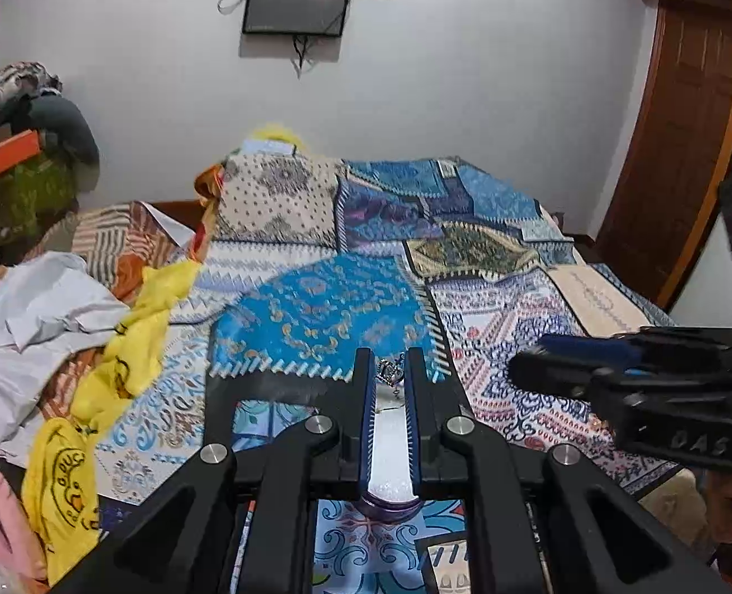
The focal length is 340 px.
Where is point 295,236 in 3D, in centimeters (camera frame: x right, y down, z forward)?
(-11.9, -10.1, 56.5)

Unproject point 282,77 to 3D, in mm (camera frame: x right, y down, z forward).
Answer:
(-358, -881, 1160)

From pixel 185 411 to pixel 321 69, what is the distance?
1377 millimetres

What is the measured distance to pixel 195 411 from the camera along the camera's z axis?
0.819 ft

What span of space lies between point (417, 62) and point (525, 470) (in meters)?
1.57

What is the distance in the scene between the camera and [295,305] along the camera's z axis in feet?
1.10

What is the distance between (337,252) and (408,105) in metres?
1.11

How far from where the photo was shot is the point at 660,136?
128.9 centimetres

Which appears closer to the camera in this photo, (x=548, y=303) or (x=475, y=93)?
(x=548, y=303)

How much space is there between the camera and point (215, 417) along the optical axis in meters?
0.24

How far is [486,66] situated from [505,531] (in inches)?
68.23

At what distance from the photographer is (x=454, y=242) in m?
0.55

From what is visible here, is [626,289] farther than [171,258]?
No

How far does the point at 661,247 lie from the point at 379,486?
208.1 centimetres

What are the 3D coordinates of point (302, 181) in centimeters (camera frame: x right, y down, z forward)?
(-12.1, -21.4, 60.7)

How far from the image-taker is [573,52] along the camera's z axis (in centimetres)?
123.3

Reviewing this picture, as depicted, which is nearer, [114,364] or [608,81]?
[114,364]

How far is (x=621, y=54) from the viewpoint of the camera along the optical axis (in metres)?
1.24

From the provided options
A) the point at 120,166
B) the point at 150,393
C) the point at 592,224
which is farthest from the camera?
the point at 592,224

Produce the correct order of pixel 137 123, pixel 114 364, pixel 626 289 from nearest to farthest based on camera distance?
1. pixel 114 364
2. pixel 626 289
3. pixel 137 123

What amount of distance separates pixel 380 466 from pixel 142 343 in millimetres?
306

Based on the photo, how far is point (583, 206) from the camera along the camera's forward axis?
1.91 m

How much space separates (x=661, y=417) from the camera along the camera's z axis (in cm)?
6.6
